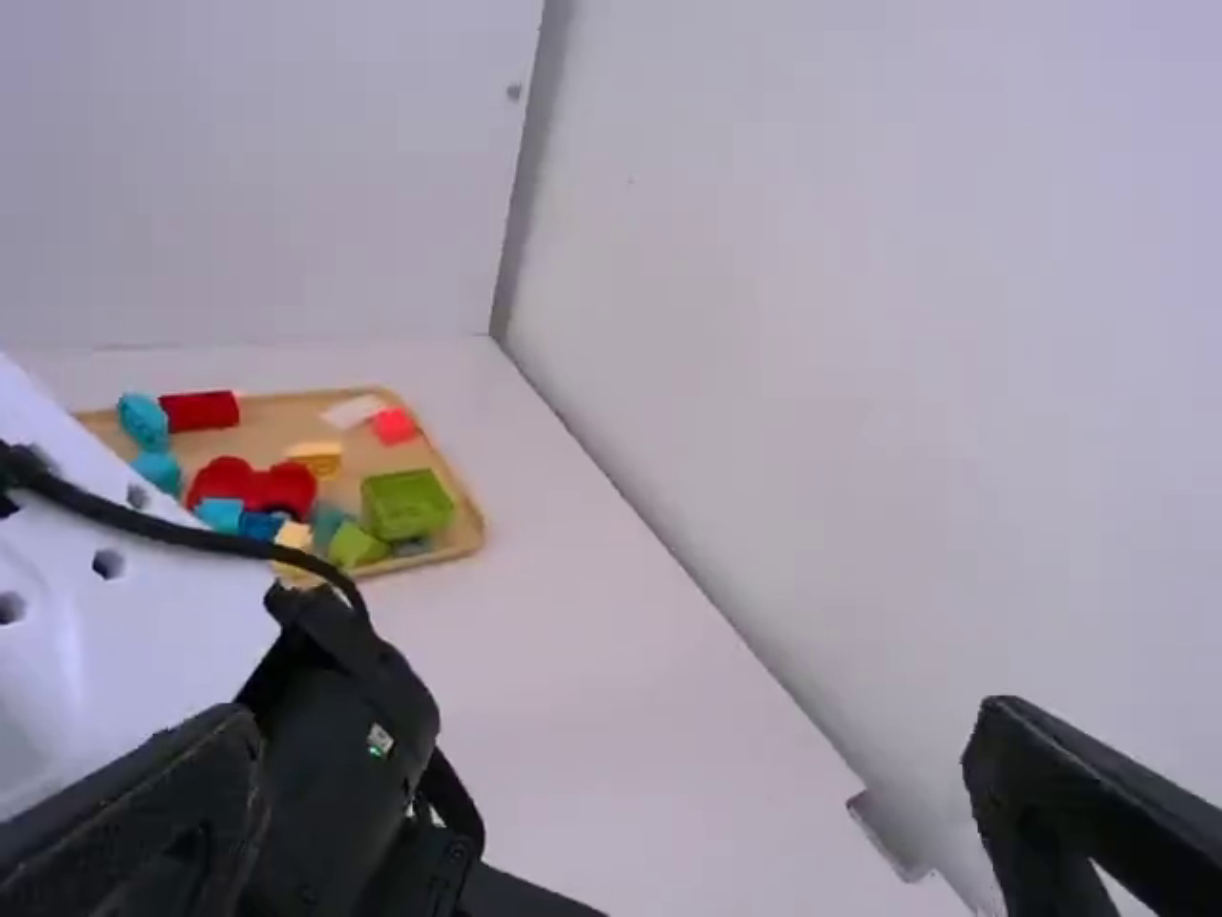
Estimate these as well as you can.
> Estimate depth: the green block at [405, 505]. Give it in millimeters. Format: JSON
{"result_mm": 634}
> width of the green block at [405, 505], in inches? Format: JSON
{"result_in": 3}
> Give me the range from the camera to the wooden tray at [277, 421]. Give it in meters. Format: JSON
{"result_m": 0.74}
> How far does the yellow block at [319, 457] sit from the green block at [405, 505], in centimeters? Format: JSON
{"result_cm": 11}
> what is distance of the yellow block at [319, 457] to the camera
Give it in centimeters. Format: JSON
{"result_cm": 67}
